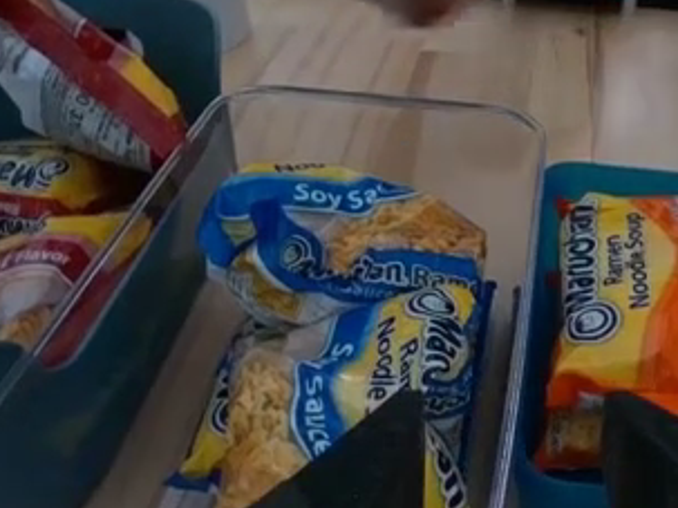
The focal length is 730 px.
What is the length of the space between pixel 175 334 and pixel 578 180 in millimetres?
216

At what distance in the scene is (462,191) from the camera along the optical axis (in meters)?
0.459

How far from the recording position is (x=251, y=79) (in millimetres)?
588

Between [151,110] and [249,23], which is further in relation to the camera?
[249,23]

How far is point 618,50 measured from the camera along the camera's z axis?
0.590 meters

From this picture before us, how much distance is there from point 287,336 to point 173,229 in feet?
0.282

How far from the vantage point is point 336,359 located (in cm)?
25.7

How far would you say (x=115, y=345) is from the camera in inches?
12.13

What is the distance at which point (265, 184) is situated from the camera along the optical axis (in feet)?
1.041

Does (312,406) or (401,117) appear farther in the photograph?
(401,117)

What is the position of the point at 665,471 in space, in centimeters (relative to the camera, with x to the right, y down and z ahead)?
(3.6, 2.4, 7.5)

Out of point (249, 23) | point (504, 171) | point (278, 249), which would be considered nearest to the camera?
point (278, 249)

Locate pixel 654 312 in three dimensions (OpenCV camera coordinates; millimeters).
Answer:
(123, 22, 268)

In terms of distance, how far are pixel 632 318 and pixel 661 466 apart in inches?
8.16

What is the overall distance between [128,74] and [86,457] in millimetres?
170

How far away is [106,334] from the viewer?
29.6 cm

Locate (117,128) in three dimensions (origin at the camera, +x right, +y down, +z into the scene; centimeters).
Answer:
(-10.0, -5.7, 36.0)

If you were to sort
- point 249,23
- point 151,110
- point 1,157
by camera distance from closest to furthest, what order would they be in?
point 151,110
point 1,157
point 249,23

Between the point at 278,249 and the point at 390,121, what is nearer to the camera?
the point at 278,249

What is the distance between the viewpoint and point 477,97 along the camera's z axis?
544 millimetres

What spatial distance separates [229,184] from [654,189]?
20.1 cm

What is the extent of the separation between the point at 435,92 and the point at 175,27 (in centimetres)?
21.5

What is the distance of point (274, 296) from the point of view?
0.280 meters
